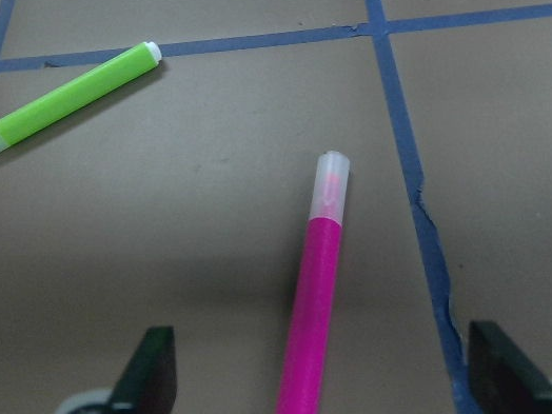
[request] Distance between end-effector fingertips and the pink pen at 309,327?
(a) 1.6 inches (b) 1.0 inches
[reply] (a)
